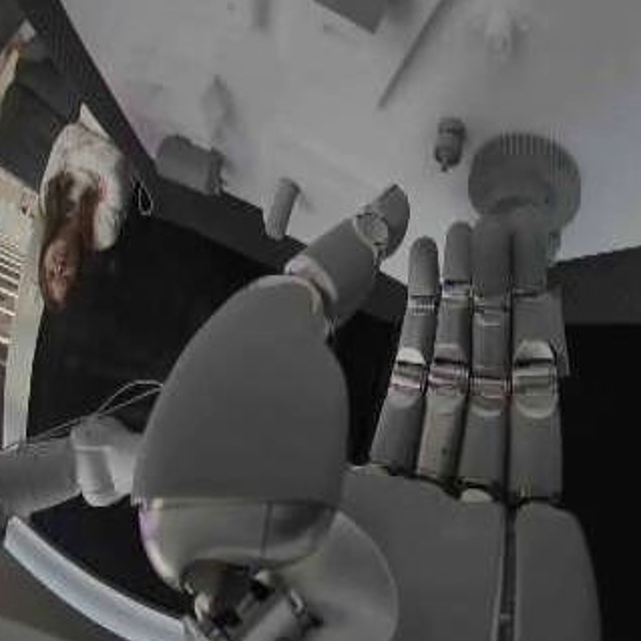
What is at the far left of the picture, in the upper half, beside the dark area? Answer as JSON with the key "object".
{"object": "a person with long hair"}

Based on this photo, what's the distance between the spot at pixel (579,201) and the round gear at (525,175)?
3.4 cm.

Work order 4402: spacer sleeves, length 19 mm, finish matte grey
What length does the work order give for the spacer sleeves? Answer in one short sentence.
The spacer sleeves are listed as 19 mm long.

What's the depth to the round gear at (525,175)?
9.3 cm.

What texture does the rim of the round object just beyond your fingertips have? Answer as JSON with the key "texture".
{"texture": "ridged"}

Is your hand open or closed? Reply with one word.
Open

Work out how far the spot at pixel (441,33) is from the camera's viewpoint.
7.2 cm.

